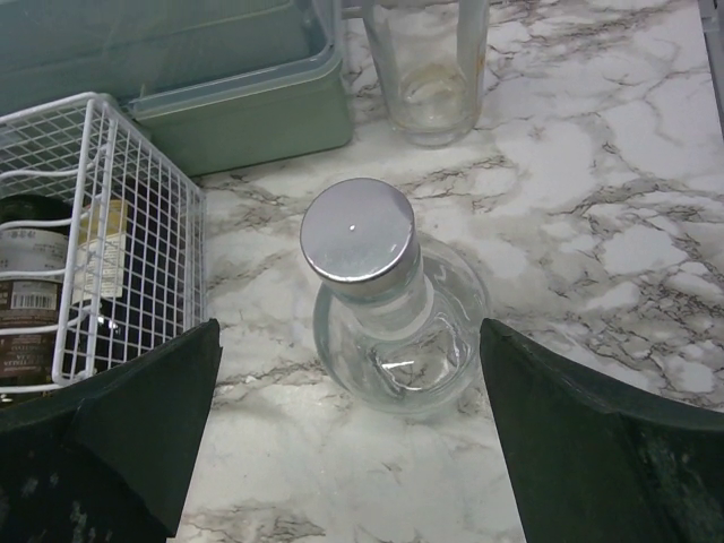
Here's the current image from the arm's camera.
[request] Where should a text box go to avoid covering the dark wine bottle located at (28, 249), right or left?
[reply] Right.
[request] To grab the dark wine bottle located at (28, 249), should the operator jog the gripper to the left or right, as seen in the camera image?
[reply] Left.
